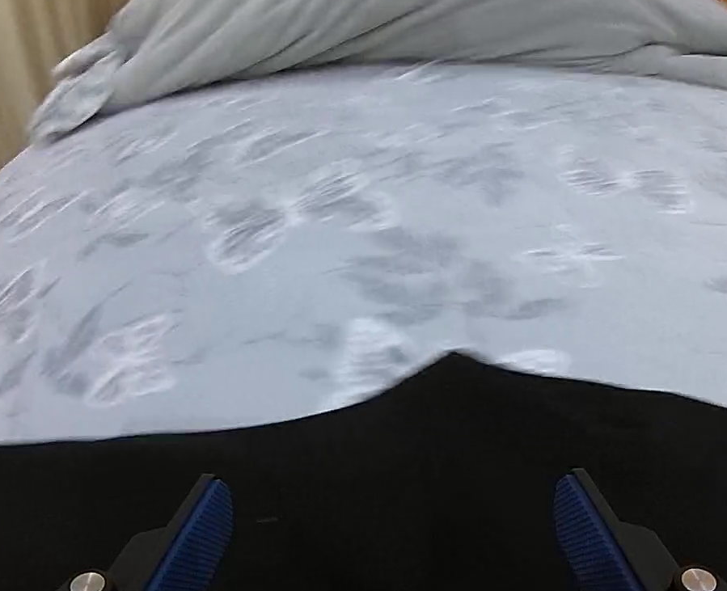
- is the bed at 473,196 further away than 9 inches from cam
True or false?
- True
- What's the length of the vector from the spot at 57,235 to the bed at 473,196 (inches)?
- 14.8 inches
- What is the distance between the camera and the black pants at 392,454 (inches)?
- 7.1 inches
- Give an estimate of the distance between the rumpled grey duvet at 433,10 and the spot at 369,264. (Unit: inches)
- 23.4 inches
